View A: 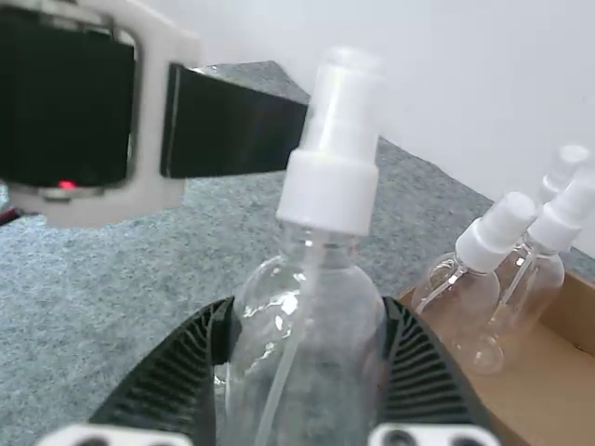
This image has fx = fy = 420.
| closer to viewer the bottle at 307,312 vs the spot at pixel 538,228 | The bottle at 307,312. |
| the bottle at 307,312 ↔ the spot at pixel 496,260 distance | 5.8in. |
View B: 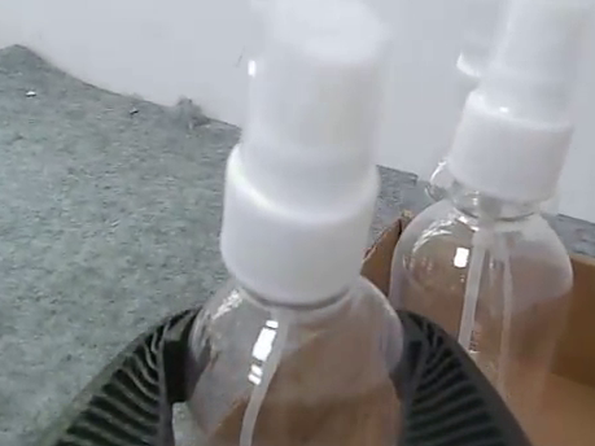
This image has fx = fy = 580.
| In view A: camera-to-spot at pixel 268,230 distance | 14.1in. |
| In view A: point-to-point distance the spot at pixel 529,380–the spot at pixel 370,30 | 16.9in. |
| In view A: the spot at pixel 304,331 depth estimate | 4.2in. |
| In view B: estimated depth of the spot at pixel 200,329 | 4.5in. |
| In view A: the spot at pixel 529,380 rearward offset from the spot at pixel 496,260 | 2.5in. |
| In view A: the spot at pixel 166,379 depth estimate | 3.5in. |
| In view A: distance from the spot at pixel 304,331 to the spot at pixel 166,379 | 1.3in. |
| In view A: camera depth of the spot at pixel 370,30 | 20.7in. |
